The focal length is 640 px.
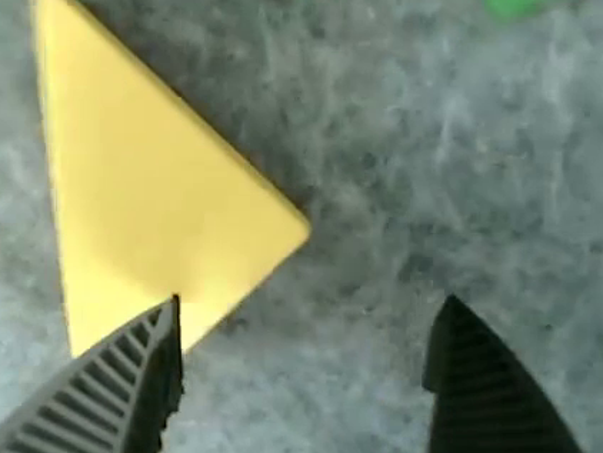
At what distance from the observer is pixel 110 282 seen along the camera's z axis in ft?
0.438

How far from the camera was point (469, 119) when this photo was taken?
5.16 inches

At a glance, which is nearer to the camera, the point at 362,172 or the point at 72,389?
the point at 72,389

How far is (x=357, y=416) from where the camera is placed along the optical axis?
150 mm

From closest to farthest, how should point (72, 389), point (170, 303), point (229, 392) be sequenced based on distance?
point (72, 389)
point (170, 303)
point (229, 392)

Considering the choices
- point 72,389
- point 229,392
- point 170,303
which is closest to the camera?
point 72,389

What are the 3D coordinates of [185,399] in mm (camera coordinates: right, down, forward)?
(-27, 40, 148)

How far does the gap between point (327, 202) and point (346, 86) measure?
0.077ft

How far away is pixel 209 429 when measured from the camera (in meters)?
0.151

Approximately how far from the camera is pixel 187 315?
0.135 m

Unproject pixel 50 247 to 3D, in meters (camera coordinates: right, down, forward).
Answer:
(-0.055, 0.005, 0.137)

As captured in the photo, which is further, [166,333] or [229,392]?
[229,392]

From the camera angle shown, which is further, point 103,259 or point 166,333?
point 103,259

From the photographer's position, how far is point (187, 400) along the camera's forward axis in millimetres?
148

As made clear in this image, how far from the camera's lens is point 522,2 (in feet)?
0.382

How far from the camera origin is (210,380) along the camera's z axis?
0.147 meters

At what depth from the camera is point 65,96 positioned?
0.399 feet

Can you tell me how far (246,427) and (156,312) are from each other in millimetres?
48

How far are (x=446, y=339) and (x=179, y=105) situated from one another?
66mm

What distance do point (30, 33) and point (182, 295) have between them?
60mm

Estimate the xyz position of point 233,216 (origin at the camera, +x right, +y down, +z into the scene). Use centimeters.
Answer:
(-1.4, -0.2, 12.9)

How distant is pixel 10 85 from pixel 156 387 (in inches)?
2.73

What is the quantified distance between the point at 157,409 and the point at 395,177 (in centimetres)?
6.6
